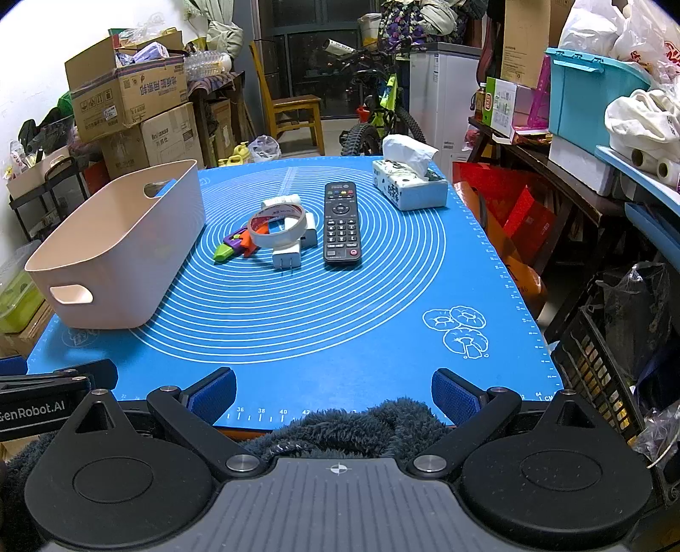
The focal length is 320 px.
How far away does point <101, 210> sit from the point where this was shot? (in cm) 43.2
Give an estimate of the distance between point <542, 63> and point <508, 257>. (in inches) 27.5
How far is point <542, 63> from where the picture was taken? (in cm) 66.1
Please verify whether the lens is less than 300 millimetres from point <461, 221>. No
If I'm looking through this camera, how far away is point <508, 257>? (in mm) 816
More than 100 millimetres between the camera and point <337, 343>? Yes
